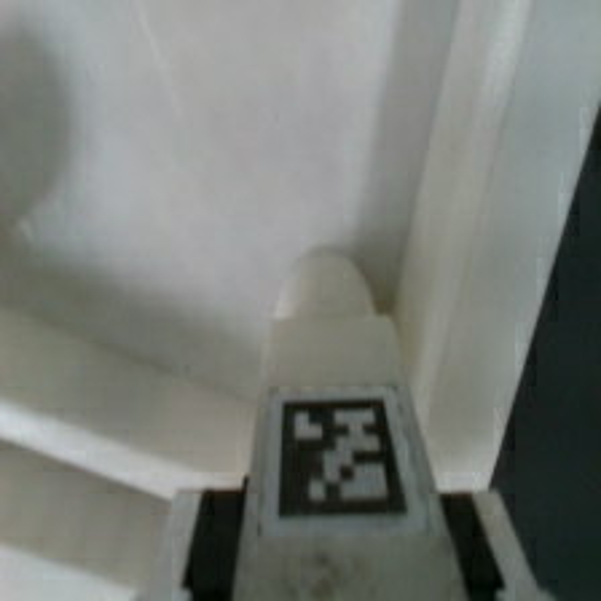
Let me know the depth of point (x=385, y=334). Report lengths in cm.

From where the picture was taken, point (x=385, y=334) is about 9.4 centimetres away.

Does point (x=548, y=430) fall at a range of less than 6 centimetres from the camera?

No

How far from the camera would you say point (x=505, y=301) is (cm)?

Seen from the camera, point (x=505, y=301) lies at a depth of 10.5 centimetres.

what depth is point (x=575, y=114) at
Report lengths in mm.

The depth of point (x=575, y=114) is 96 millimetres.

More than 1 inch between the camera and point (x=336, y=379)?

Yes

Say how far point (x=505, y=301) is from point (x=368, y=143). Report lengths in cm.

Point (x=505, y=301) and point (x=368, y=143) sit about 4.4 centimetres from each other.

